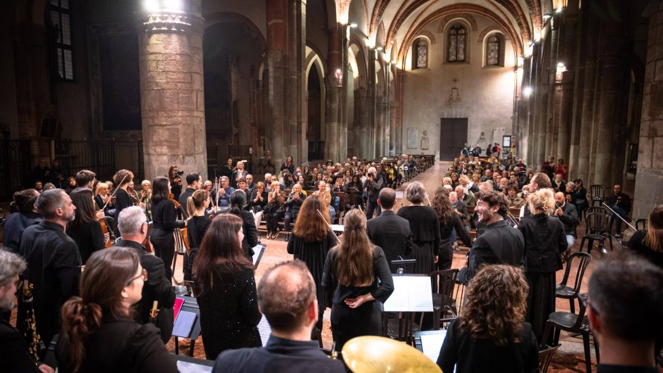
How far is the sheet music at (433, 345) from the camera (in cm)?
268.6
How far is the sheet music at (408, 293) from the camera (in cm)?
349.8
